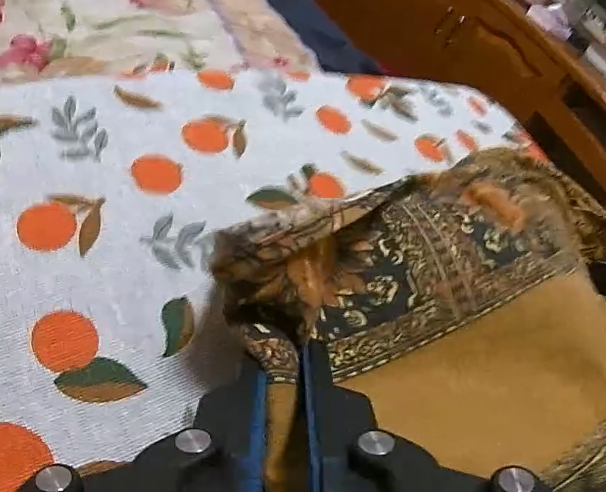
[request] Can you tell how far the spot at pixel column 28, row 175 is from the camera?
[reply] 14.6 cm
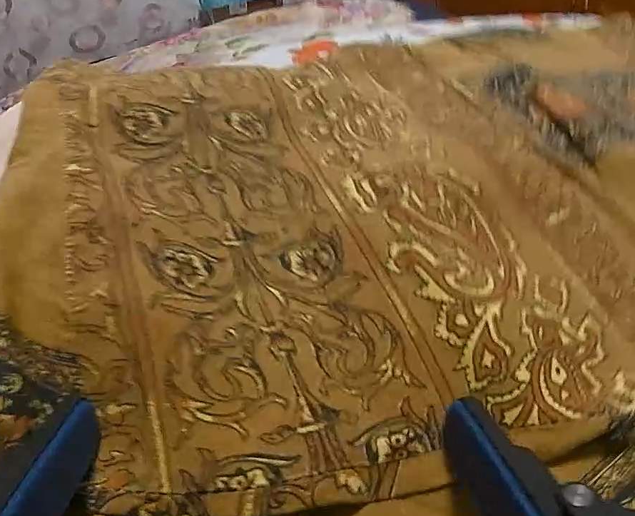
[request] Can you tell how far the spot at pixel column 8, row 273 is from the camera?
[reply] 11.2 cm
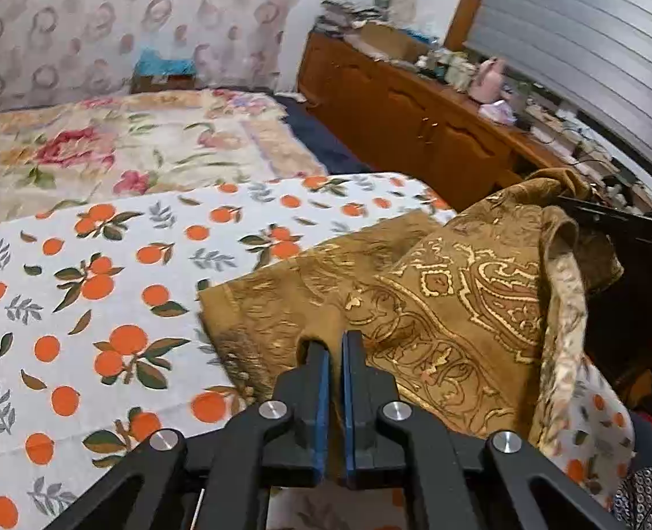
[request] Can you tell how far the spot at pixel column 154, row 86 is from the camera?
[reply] 143.5 cm
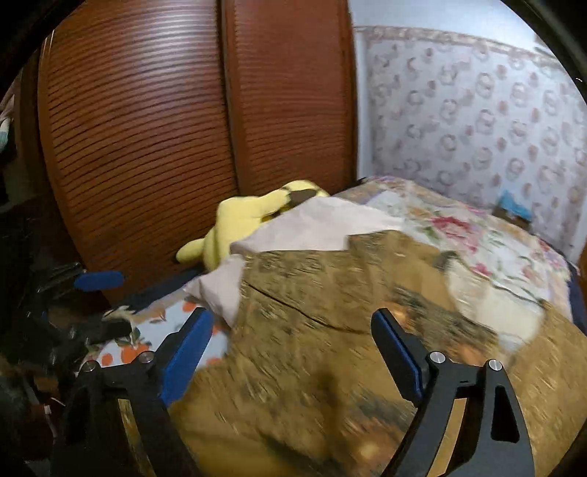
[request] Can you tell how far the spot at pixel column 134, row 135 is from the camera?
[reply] 47.4 cm
